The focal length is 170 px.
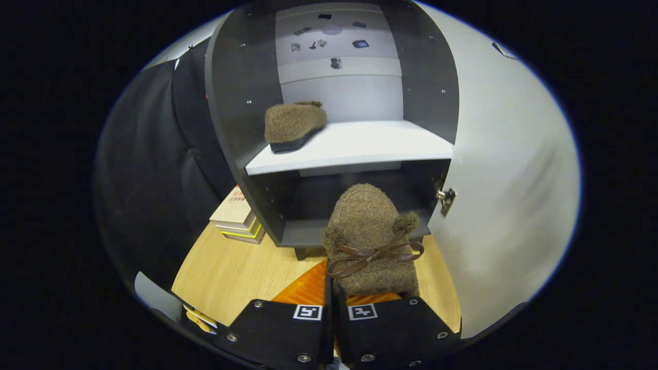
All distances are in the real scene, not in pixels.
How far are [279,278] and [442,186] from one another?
1.391 feet

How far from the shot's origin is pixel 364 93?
1.223ft

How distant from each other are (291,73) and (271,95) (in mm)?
123

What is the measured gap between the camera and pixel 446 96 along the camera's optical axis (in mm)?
193

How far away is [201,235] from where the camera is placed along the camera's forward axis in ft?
1.62

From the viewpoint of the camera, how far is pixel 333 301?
7.9 cm

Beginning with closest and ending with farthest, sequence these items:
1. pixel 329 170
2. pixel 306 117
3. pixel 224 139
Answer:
pixel 224 139 → pixel 306 117 → pixel 329 170

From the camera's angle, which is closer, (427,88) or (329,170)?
(427,88)

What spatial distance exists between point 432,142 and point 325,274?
0.27m

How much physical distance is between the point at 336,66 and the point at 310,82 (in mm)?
91

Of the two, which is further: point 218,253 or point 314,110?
point 218,253

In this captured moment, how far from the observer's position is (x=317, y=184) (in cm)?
49.2

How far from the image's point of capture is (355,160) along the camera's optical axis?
0.21m

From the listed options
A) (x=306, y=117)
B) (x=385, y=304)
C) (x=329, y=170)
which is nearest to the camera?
(x=385, y=304)

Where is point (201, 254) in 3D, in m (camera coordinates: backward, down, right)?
(-0.412, 0.252, -0.461)

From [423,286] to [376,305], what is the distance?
337mm

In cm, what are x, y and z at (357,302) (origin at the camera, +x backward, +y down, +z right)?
(-7.6, 7.3, 1.4)

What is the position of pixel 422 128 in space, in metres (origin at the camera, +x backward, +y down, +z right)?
(-0.319, -0.164, 0.201)

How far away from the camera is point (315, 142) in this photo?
0.27 metres

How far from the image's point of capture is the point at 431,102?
253mm

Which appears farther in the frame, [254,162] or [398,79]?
[398,79]

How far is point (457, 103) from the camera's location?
0.566ft

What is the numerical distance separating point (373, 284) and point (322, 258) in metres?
0.33
